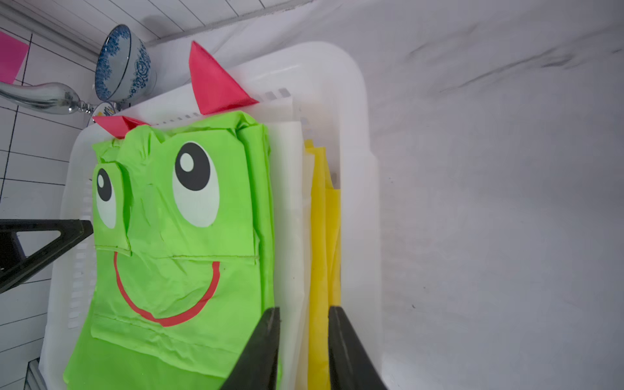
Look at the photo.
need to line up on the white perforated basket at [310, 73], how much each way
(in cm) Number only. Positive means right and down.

(0.1, -9.0)

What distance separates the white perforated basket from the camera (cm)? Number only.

13.0

